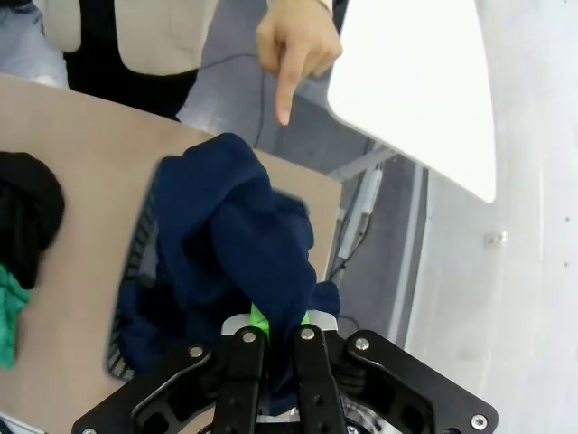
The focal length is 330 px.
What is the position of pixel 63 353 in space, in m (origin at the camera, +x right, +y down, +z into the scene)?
(-0.361, 0.206, 0.410)

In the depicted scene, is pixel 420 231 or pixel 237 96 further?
pixel 420 231

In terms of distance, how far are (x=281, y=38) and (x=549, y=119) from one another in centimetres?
141.0

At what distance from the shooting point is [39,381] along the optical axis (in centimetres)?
38.1

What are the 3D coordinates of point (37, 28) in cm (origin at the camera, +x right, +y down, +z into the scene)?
(-137.3, -106.3, 116.4)

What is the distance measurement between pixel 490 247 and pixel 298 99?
1.20 m

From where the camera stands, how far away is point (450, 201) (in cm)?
161.2

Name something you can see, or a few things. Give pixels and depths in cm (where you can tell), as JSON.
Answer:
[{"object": "white board", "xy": [424, 81], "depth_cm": 78.4}, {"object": "navy garment", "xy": [236, 245]}]

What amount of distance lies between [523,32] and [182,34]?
71.12 inches

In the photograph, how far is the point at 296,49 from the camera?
1.058 feet

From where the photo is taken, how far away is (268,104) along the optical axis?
5.222 feet

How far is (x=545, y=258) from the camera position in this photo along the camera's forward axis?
3.265ft

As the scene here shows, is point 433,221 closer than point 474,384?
No

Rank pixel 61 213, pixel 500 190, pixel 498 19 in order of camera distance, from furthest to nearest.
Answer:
pixel 498 19, pixel 500 190, pixel 61 213

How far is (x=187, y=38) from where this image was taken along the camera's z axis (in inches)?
21.36

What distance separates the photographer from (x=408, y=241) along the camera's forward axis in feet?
5.81

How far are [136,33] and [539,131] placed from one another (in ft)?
5.07

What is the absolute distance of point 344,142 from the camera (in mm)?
1726
